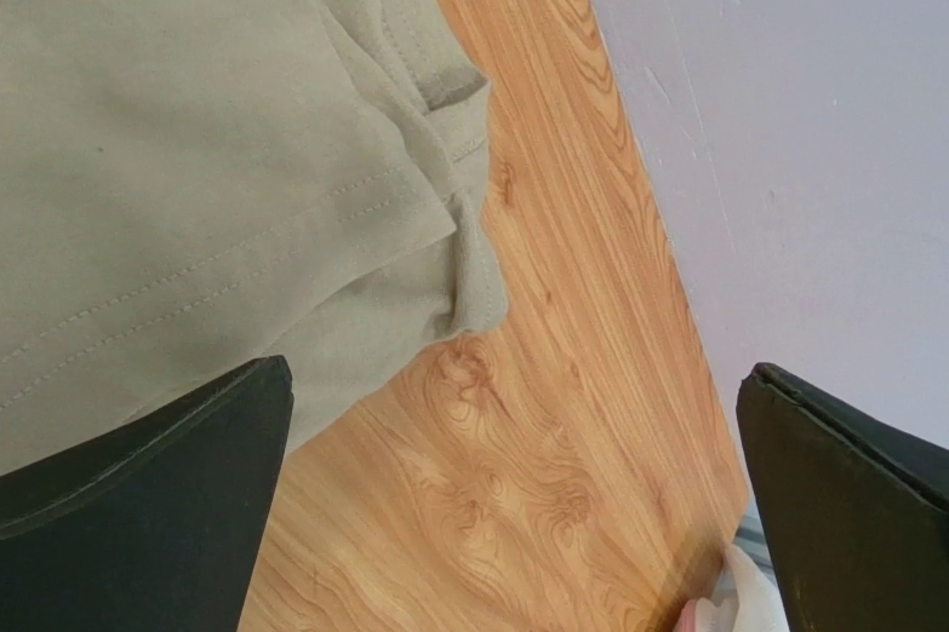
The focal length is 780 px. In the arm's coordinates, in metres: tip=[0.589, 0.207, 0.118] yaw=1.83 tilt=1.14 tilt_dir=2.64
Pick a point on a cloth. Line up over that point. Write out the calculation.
Cloth: pixel (118, 96)
Going straight down, the gripper lands at: (243, 327)
Error right in the picture ≈ -0.022 m
Error up in the picture ≈ 0.055 m
Picture right, in the arm's axes = (cos(yaw), sin(yaw)) = (cos(1.83), sin(1.83)) = (-0.256, 0.967)
Picture up, in the arm's axes = (-sin(yaw), cos(yaw)) = (-0.967, -0.256)
Move = error right · picture right + error up · picture up = -0.022 · (-0.256, 0.967) + 0.055 · (-0.967, -0.256) = (-0.048, -0.035) m
New position = tip + move = (0.589, 0.207) + (-0.048, -0.035) = (0.541, 0.172) m
Distance to move = √((-0.048)² + (-0.035)²) = 0.059 m
Lined up already (within 0.02 m)? 0.059 ≥ 0.02, so no
